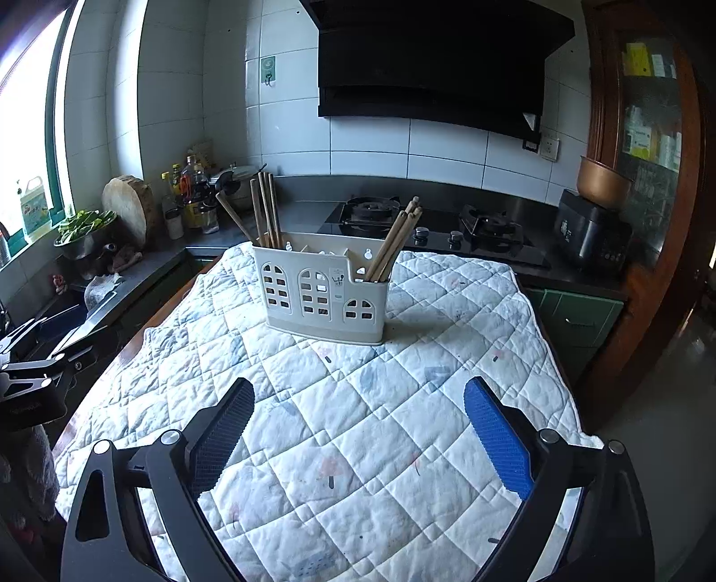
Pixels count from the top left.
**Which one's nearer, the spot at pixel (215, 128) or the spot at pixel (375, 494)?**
The spot at pixel (375, 494).

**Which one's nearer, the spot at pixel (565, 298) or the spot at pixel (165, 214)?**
The spot at pixel (565, 298).

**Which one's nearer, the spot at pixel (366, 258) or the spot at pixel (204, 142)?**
The spot at pixel (366, 258).

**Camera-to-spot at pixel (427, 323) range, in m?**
About 0.447 m.

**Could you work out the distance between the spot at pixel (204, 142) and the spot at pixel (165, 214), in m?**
About 0.511 m.

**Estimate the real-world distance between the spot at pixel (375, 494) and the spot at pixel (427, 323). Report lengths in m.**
About 0.289 m.

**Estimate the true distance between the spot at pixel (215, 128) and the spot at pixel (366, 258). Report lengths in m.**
About 1.199 m.

